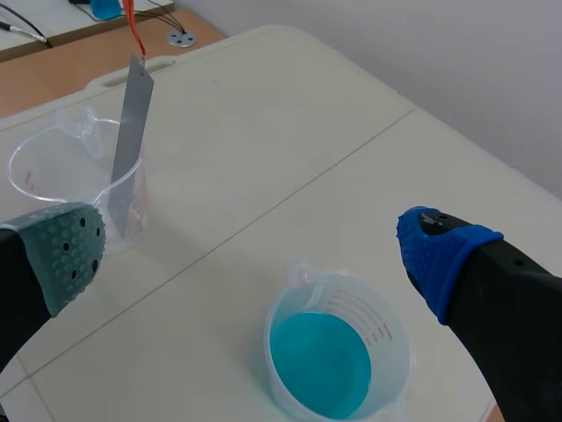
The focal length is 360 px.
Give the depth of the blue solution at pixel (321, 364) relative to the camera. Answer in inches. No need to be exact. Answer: 11 in
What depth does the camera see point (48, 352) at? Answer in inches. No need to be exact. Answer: 11 in
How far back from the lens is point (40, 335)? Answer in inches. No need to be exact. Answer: 11 in
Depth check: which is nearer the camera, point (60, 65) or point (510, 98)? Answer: point (510, 98)
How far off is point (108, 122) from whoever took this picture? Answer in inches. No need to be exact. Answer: 11 in
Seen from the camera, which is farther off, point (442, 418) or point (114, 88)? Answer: point (114, 88)
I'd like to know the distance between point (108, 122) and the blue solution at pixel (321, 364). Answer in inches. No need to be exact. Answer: 10 in
